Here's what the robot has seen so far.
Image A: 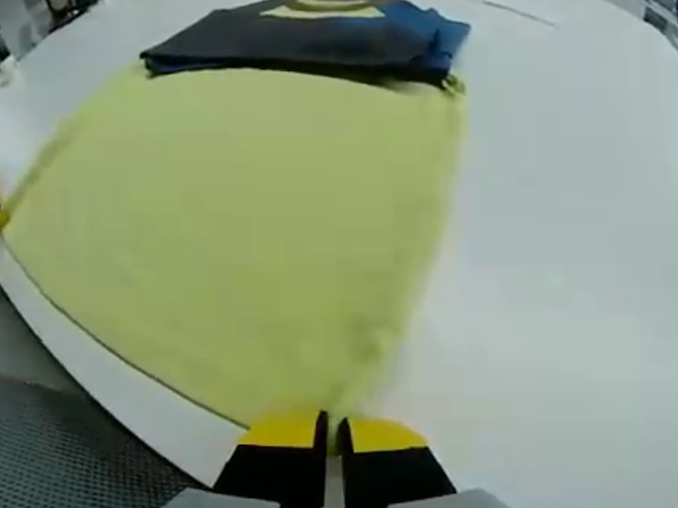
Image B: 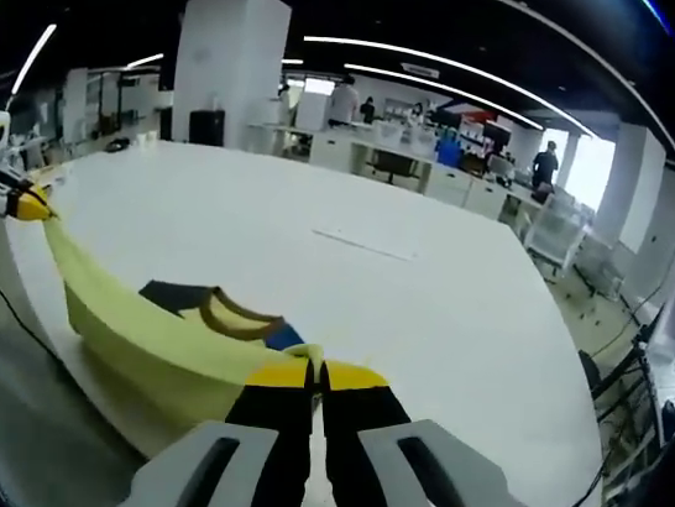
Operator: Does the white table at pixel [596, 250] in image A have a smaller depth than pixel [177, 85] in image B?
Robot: Yes.
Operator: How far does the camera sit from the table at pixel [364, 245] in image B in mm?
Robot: ~625 mm.
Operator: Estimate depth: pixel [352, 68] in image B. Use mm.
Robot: ~5202 mm.
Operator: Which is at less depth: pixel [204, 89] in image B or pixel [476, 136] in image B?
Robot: Pixel [204, 89] in image B.
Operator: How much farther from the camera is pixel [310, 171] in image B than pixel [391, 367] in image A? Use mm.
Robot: 965 mm.
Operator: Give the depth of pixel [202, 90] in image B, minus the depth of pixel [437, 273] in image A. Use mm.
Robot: 2173 mm.
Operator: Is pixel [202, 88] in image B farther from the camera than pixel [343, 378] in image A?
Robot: Yes.
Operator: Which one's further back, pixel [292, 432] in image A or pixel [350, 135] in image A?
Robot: Pixel [350, 135] in image A.
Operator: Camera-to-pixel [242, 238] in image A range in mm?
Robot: ~160 mm.
